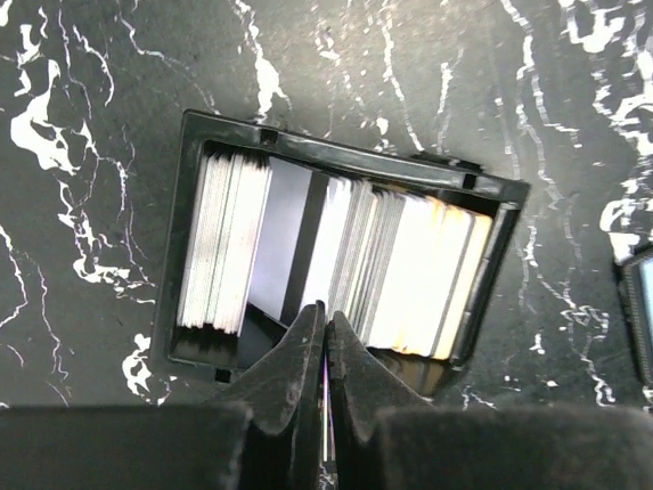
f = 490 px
| the open black hinged box at [348, 157] distance from lens | 0.210 meters |
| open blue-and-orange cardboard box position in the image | not in the image |
